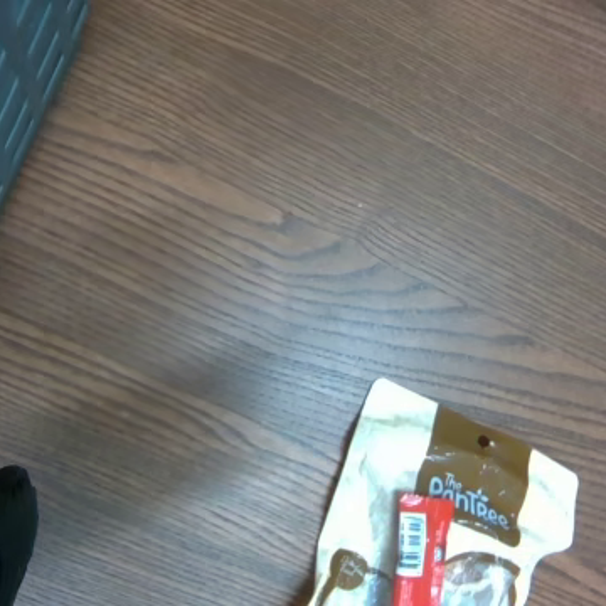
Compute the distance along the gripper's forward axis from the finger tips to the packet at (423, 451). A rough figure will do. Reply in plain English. 7 inches ahead.
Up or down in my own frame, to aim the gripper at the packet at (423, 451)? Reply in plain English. The gripper should go down.
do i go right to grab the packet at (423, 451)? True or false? true
